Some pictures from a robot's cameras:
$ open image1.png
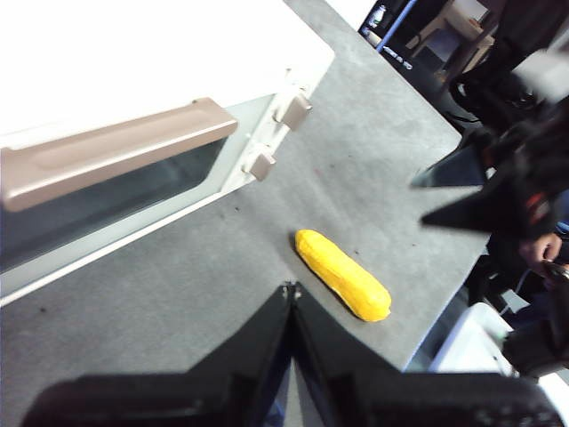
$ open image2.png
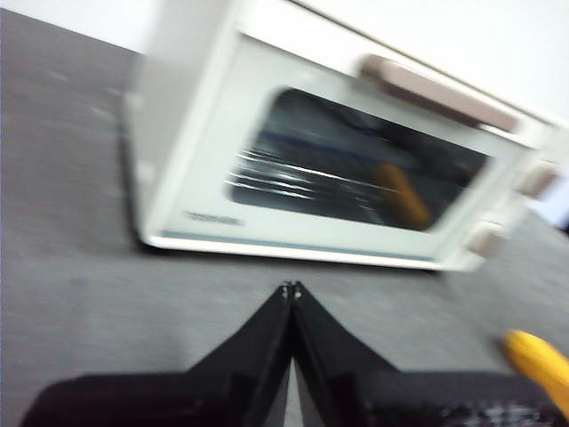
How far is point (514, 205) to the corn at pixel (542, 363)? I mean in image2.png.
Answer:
15.1cm
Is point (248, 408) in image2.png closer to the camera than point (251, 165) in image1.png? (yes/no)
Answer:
yes
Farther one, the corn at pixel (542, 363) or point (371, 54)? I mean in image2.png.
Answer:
the corn at pixel (542, 363)
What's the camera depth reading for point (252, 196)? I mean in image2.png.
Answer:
27.9cm
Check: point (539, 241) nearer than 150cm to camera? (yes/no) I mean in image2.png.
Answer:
yes
